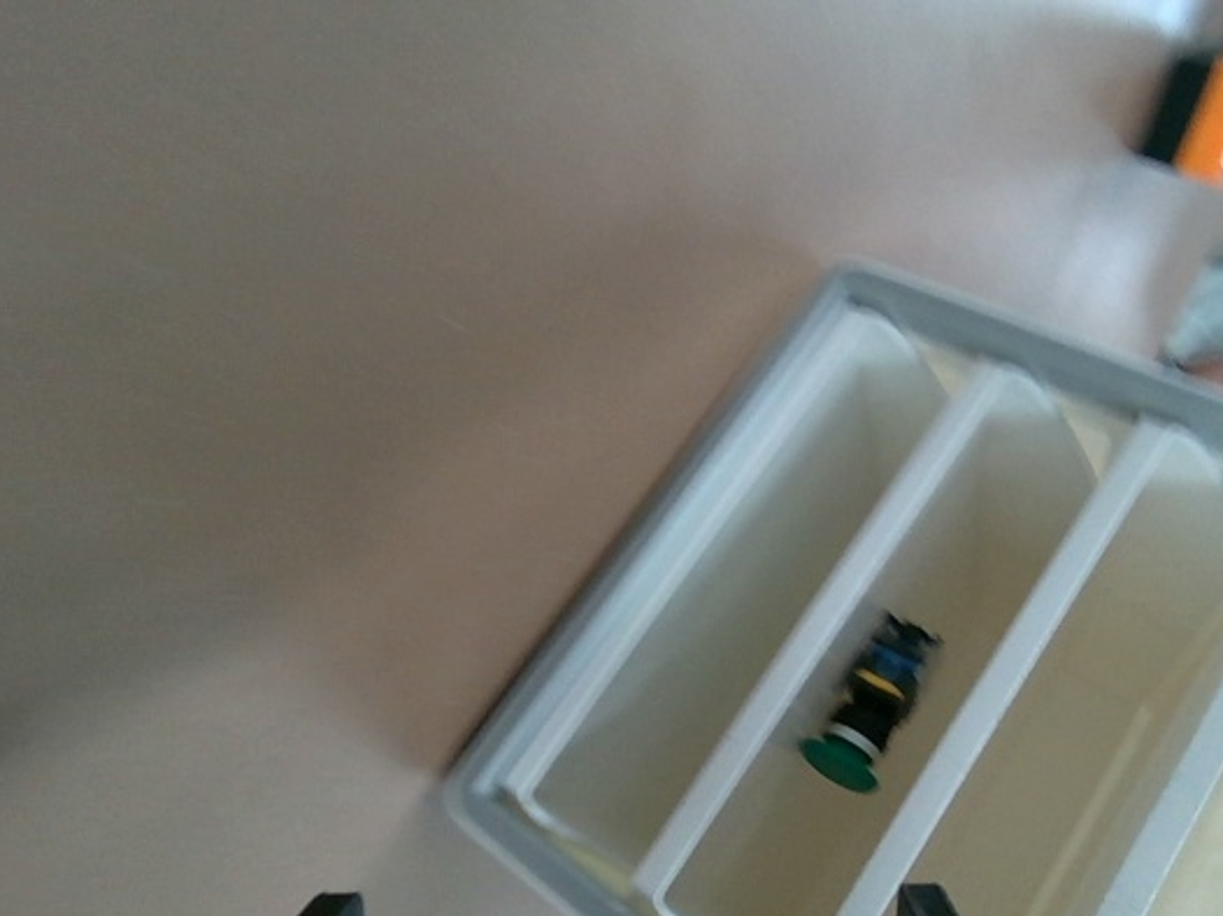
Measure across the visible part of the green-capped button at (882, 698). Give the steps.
Actual size ≈ 8.5 cm
Edge pixels: (828, 780), (927, 631)
Apparent size = √((927 - 828)² + (780 - 631)²) = 179 px
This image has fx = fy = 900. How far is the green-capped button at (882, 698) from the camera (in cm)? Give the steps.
Depth = focal length × actual size / apparent size = 900 × 8.5 / 179 = 42.7 cm
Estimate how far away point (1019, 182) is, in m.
0.54
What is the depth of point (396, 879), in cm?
36.6
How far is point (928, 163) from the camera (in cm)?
42.7
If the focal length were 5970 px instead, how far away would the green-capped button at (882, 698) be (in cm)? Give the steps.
Depth = focal length × actual size / apparent size = 5970 × 8.5 / 179 = 283.5 cm
